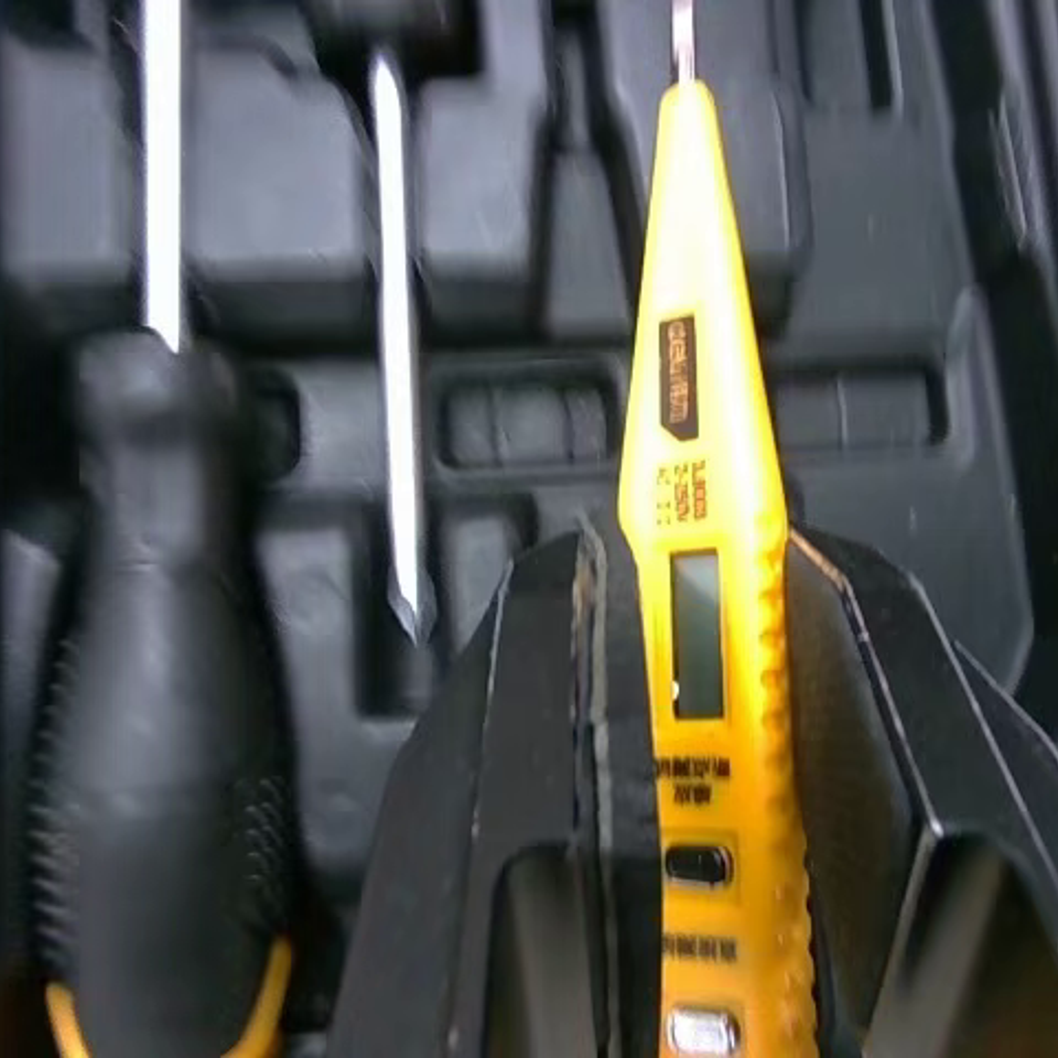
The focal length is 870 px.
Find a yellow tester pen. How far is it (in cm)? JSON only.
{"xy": [686, 378], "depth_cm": 10.0}
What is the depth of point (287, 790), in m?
0.102
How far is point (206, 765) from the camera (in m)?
0.095
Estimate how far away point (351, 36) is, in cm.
10.7
